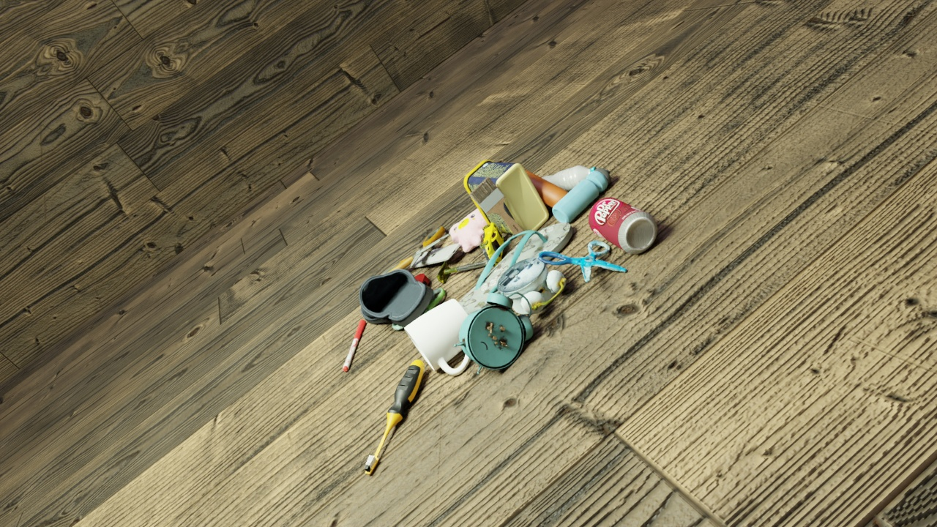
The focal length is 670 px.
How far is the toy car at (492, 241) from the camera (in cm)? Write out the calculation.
Edges: (492, 222), (488, 260)
True size across the view ≈ 6.9 cm
Apparent size = √((492 − 488)² + (260 − 222)²) = 38 px
Depth = focal length × true size ÷ apparent size = 670 × 6.9 ÷ 38 = 121.7 cm
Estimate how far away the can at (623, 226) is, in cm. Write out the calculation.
Edges: (589, 210), (655, 241)
True size across the view ≈ 10.8 cm
Apparent size = √((655 − 589)² + (241 − 210)²) = 73 px
Depth = focal length × true size ÷ apparent size = 670 × 10.8 ÷ 73 = 99.1 cm
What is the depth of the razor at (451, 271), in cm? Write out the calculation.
Edges: (438, 281), (485, 262)
True size across the view ≈ 9.3 cm
Apparent size = √((485 − 438)² + (281 − 262)²) = 51 px
Depth = focal length × true size ÷ apparent size = 670 × 9.3 ÷ 51 = 122.2 cm
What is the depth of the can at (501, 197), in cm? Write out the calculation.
Edges: (483, 161), (526, 230)
True size across the view ≈ 14.9 cm
Apparent size = √((526 − 483)² + (230 − 161)²) = 81 px
Depth = focal length × true size ÷ apparent size = 670 × 14.9 ÷ 81 = 123.2 cm
